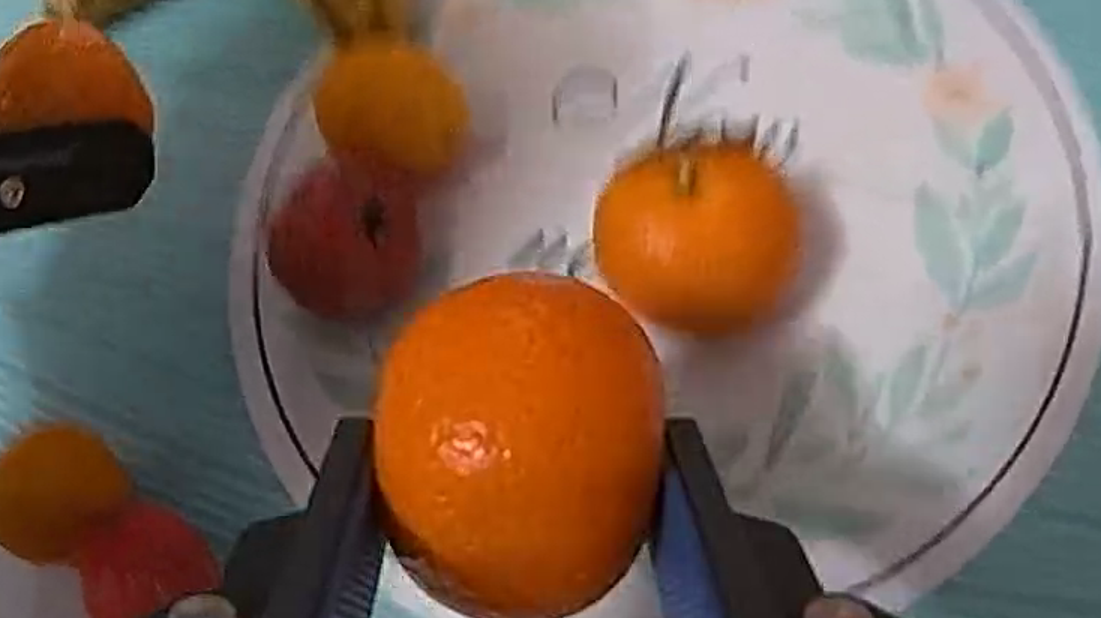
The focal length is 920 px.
Which way should the gripper drift, right or left, to steer clear of the red fruit at (348,224)?
right
If a printer prints this photo starting from its bottom edge, which of the small orange fruit at (515,414) or the red fruit at (348,224) gets printed first?
the small orange fruit
Suppose the picture is reflected across a vertical line. Would the small orange fruit at (515,414) then sit to the left or right of the red fruit at (348,224)?
left
Would denying that the round bright orange at (699,231) is to the left of the small orange fruit at (515,414) be a mistake?
no
Is the claim 'the small orange fruit at (515,414) is nearer the camera than the red fruit at (348,224)' false?
no
